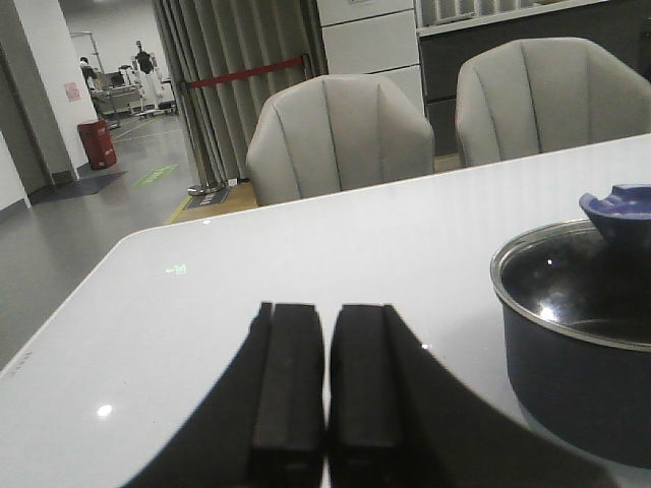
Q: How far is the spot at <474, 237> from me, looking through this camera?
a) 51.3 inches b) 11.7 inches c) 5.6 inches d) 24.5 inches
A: d
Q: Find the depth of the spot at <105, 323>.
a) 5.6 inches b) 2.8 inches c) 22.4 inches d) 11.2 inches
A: c
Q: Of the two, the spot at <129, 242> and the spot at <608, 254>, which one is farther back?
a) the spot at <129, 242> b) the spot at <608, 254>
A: a
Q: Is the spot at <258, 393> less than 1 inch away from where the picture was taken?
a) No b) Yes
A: a
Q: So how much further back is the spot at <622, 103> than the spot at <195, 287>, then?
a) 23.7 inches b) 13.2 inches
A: a
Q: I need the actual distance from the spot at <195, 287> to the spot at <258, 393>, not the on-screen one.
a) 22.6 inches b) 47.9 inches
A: a
